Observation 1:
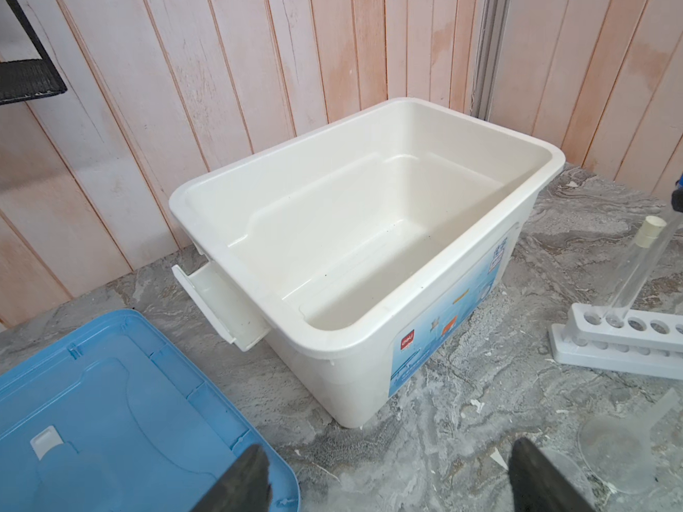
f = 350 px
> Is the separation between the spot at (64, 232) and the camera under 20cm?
no
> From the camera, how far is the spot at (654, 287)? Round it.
41cm
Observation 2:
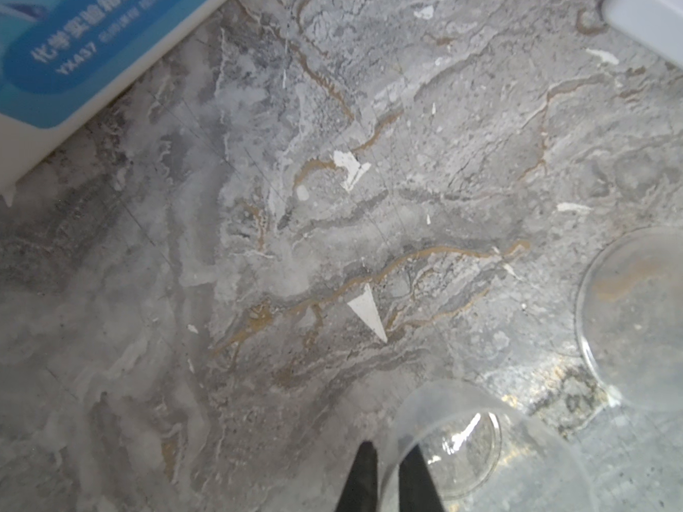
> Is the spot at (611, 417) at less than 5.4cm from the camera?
no
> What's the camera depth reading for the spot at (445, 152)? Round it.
12cm
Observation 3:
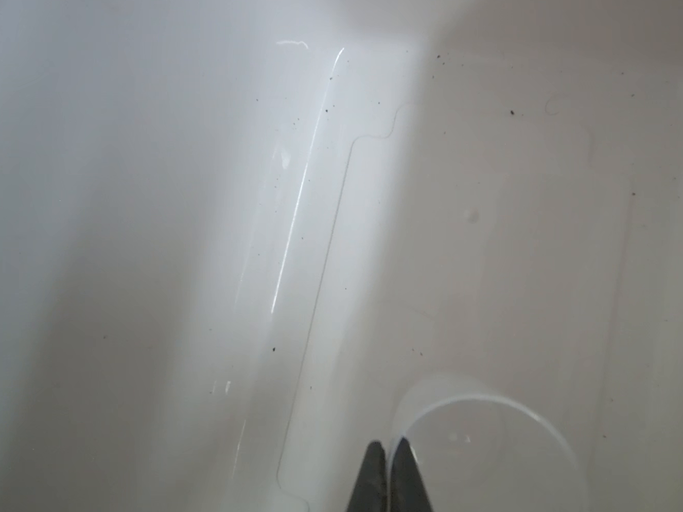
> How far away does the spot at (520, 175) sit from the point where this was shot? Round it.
16cm
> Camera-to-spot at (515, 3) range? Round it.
14cm
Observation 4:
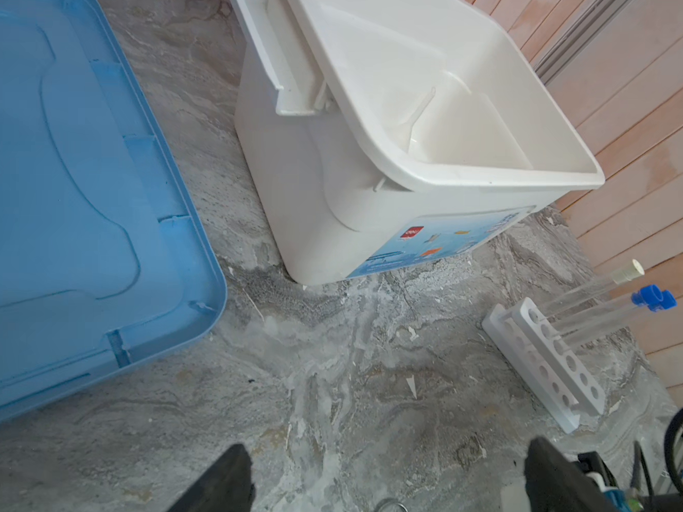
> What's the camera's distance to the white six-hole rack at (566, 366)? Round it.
35cm
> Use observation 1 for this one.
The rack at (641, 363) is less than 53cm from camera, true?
yes
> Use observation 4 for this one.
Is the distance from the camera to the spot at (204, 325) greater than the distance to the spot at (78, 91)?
no
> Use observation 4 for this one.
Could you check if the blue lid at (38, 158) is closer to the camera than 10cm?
no
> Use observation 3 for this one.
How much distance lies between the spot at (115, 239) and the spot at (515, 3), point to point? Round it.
17cm
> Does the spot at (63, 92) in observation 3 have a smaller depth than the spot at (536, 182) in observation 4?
yes
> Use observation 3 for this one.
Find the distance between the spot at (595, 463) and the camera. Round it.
13cm
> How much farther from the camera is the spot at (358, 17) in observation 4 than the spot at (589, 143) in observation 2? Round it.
22cm
